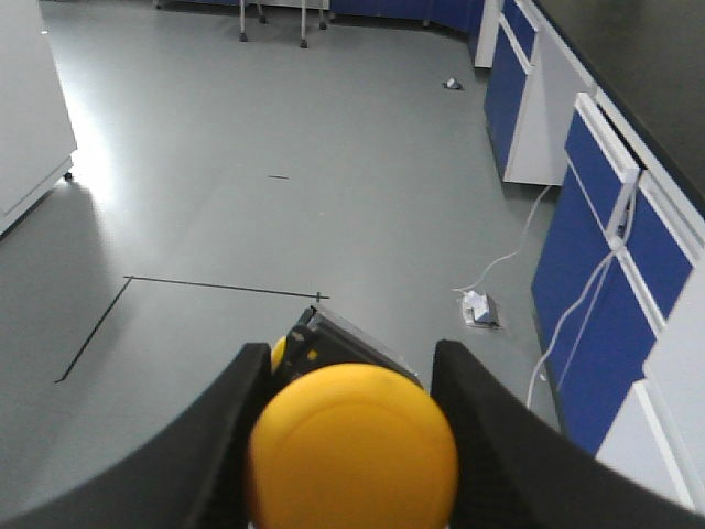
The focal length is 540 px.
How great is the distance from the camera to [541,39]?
191.0 cm

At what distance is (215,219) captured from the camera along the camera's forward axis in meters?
2.050

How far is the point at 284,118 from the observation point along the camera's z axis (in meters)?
2.838

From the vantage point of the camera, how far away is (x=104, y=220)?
2.010m

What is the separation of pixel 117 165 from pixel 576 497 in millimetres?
2525

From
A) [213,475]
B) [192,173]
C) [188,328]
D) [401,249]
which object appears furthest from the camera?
[192,173]

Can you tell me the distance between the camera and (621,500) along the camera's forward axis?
0.065m

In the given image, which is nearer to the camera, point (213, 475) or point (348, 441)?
point (213, 475)

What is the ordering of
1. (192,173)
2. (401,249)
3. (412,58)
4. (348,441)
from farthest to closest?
(412,58), (192,173), (401,249), (348,441)

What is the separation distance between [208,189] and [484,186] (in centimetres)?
115.8

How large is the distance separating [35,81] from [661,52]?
1977mm

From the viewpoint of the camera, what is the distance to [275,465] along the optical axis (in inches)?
3.81

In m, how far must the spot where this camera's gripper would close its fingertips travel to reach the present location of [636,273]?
1.008

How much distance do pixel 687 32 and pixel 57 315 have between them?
1.986 meters

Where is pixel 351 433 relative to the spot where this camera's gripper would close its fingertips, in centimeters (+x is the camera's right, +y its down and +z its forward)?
(0.0, 0.4, -2.1)

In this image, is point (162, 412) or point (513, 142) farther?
point (513, 142)

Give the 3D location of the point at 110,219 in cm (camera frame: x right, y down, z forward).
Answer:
(-88.8, -10.2, 201.8)

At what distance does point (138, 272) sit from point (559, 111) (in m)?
1.602

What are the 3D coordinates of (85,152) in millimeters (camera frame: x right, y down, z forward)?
(-1178, -419, 2428)

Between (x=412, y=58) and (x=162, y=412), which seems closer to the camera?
(x=162, y=412)

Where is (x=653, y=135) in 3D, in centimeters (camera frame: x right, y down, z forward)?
(53.5, -20.1, 98.1)

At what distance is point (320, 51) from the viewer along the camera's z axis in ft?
12.398

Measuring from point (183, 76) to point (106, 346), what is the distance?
218.8cm

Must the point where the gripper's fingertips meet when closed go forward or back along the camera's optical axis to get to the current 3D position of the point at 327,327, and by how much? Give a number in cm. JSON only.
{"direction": "forward", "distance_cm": 3.9}

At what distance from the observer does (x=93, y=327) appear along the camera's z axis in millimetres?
1571

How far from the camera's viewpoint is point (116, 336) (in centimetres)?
154.8

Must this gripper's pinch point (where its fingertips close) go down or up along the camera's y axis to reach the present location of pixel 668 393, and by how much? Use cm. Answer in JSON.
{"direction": "down", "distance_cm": 13.3}
